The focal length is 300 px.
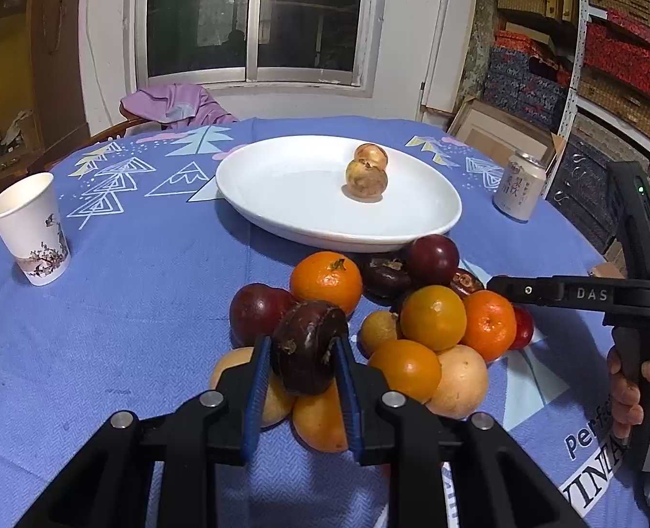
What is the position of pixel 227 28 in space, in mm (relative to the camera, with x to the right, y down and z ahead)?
(-430, -1118, 1007)

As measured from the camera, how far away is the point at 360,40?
1181mm

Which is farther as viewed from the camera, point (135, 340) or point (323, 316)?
point (135, 340)

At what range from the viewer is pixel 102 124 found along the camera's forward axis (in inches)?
38.22

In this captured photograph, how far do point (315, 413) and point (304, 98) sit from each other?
1408 mm

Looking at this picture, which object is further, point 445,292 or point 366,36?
point 366,36

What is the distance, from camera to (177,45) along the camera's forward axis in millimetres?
994

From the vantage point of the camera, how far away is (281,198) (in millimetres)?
295

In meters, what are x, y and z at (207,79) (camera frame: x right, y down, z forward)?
(-0.542, -0.896, 1.139)

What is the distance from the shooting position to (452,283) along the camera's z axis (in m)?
0.210

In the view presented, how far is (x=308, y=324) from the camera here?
0.368ft

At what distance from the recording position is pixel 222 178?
10.31 inches

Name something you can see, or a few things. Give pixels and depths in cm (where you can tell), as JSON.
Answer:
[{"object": "dark purple fruit", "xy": [308, 346], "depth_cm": 10.8}, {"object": "paper cup", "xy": [32, 228]}, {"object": "white plate", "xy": [296, 209], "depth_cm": 28.1}, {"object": "blue-clothed desk", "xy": [113, 339], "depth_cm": 15.5}]

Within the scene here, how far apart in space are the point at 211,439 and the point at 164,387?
106 millimetres

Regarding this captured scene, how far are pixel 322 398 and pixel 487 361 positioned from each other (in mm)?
115

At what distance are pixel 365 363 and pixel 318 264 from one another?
67mm

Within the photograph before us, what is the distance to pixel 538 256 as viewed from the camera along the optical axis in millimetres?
301
